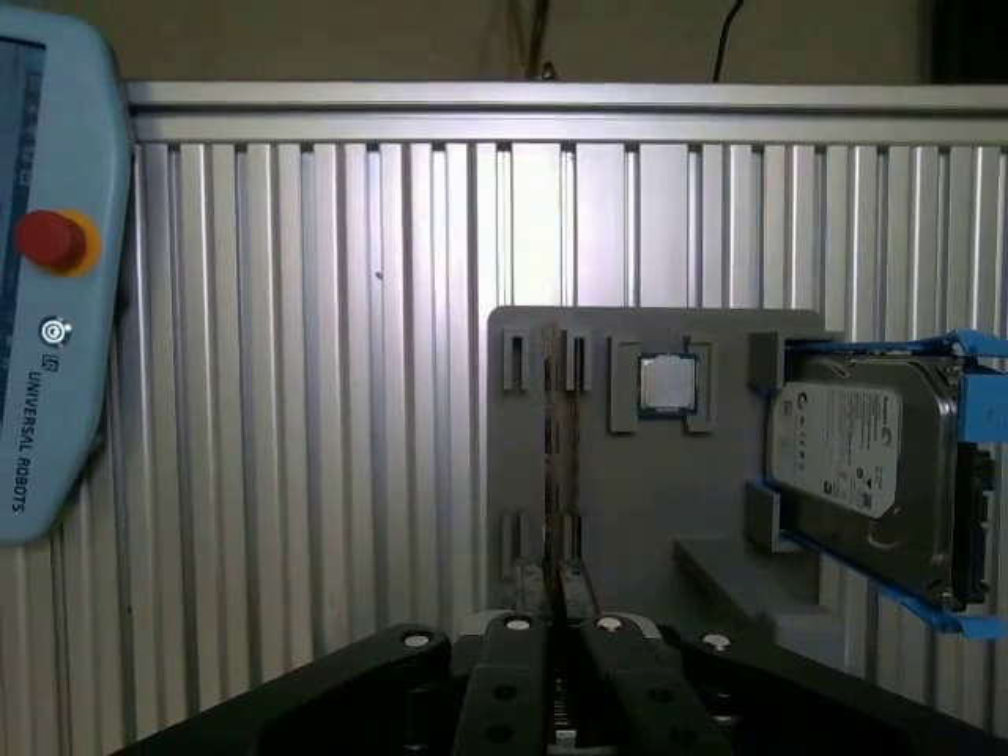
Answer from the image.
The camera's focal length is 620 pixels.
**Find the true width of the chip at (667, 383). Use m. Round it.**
0.03 meters

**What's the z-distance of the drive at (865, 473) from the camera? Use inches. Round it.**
11 inches

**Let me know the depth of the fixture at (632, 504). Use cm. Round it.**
38 centimeters

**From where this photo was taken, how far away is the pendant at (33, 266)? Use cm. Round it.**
34 centimeters

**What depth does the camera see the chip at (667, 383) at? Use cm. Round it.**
37 centimeters

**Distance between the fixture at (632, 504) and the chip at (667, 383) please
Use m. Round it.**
0.08 meters

